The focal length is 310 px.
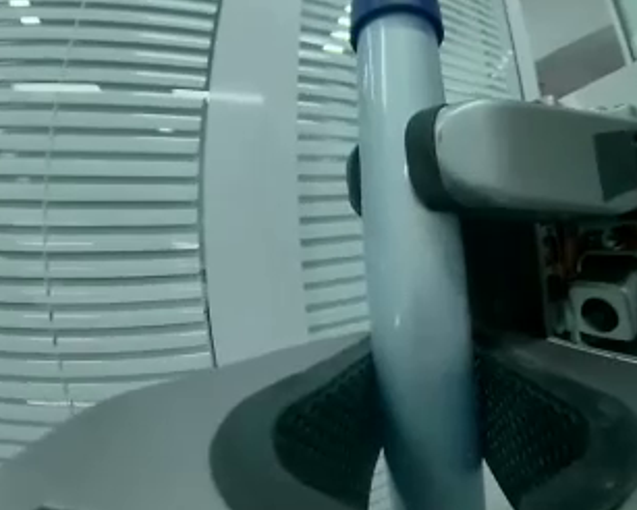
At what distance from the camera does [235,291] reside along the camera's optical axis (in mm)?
301

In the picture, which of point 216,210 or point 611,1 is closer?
point 216,210

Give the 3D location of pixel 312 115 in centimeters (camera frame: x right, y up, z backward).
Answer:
(-1.2, 14.7, -31.8)

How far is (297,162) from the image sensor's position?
0.32m

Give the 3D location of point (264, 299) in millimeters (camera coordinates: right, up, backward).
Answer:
(-50, -42, -308)

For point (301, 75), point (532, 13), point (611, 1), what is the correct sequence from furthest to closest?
point (532, 13)
point (611, 1)
point (301, 75)

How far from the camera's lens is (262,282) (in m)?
0.31

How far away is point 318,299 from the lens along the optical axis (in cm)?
33.6

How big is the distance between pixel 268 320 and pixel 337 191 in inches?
5.72

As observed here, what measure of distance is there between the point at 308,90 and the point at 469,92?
0.831 feet

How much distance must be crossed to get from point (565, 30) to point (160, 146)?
197.5cm

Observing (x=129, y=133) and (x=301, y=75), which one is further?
(x=301, y=75)

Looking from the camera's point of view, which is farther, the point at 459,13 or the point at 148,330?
the point at 459,13

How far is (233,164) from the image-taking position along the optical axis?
0.29m

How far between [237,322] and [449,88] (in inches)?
15.47

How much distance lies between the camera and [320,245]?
333 millimetres

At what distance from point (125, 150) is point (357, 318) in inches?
10.97

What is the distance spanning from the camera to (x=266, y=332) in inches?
12.25

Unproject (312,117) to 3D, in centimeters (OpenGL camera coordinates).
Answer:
(-1.2, 14.5, -31.8)

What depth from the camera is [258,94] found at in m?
0.29

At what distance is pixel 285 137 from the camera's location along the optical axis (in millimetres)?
300

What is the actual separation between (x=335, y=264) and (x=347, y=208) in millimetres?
61

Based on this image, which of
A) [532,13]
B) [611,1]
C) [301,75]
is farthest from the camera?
[532,13]
